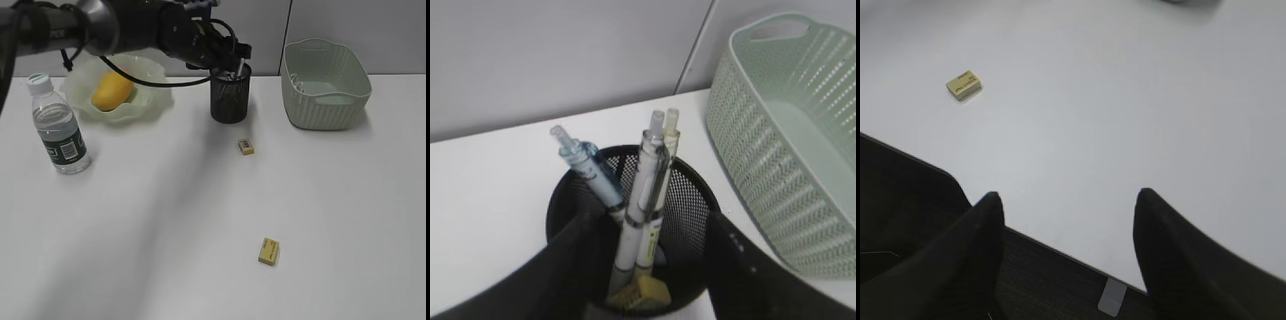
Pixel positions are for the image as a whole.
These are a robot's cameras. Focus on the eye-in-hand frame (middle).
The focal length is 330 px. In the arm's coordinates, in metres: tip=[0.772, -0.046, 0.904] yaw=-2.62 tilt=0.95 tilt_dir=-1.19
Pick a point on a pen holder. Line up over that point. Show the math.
Pen holder: pixel (690, 200)
Where the gripper would land: (619, 286)
Offset right in the image ~ 0.032 m
Offset up in the image ~ 0.039 m
Image right, in the arm's axes = (cos(yaw), sin(yaw)) = (cos(-2.62), sin(-2.62)) = (-0.867, -0.498)
Image up, in the arm's axes = (-sin(yaw), cos(yaw)) = (0.498, -0.867)
Move = offset right * image right + offset up * image up = 0.032 * (-0.867, -0.498) + 0.039 * (0.498, -0.867) = (-0.008, -0.050) m
Goal = tip + move = (0.772, -0.046) + (-0.008, -0.050) = (0.764, -0.096) m
Distance to move = sqrt((-0.008)**2 + (-0.050)**2) = 0.051 m
Lined up already (within 0.02 m)? 0.051 >= 0.02, so no
